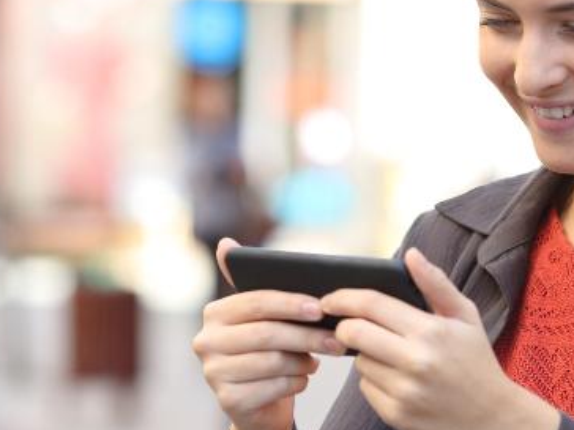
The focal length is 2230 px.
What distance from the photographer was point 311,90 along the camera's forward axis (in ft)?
91.0

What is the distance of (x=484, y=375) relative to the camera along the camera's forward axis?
1.79m

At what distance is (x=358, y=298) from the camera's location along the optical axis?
185 cm

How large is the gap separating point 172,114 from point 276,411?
25928 mm

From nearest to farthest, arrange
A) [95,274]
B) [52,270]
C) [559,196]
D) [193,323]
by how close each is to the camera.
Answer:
[559,196] < [95,274] < [193,323] < [52,270]

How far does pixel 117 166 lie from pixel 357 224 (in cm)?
634

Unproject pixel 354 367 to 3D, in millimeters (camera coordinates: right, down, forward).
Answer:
(63, 144, 2099)

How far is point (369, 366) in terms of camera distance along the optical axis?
1.82 meters

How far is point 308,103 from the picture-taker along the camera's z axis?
2759cm

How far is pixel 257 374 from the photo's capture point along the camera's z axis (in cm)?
202

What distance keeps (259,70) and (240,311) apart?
84.9ft

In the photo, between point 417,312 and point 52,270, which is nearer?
point 417,312

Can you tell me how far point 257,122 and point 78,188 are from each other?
240 cm

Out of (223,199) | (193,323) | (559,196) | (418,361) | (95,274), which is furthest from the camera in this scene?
(193,323)

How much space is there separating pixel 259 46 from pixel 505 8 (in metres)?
25.8

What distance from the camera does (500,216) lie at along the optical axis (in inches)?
91.0

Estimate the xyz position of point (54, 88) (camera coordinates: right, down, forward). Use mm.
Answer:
(-2923, -1586, 28070)

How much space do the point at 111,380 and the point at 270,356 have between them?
10.4 m

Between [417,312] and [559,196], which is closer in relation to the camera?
[417,312]

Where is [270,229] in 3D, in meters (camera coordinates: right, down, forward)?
(-0.08, 0.07, 11.02)

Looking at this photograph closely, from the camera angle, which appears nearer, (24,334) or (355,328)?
(355,328)

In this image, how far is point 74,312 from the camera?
12.3m

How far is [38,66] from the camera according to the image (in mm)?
28148
